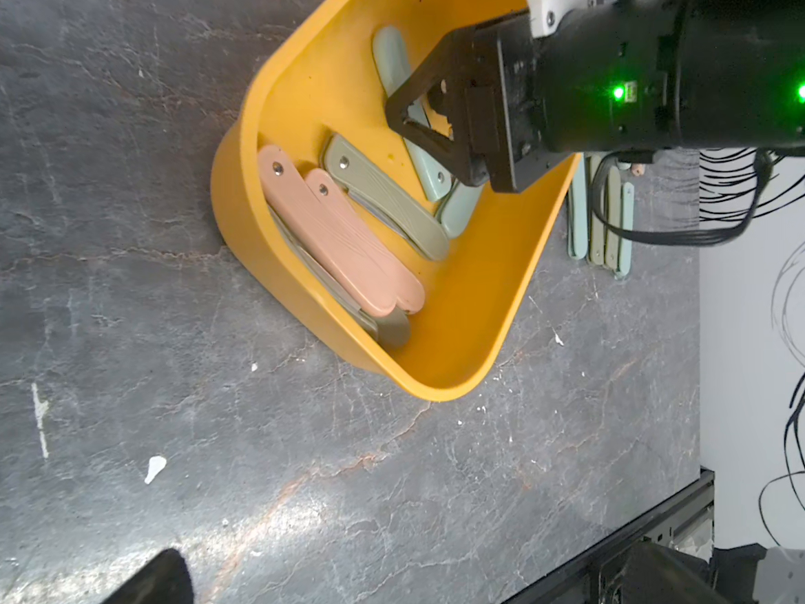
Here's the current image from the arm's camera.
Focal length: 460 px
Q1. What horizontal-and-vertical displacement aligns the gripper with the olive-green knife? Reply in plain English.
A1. About 0.010 m left and 0.021 m up.

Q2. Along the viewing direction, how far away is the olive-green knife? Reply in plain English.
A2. Roughly 0.266 m from the viewpoint.

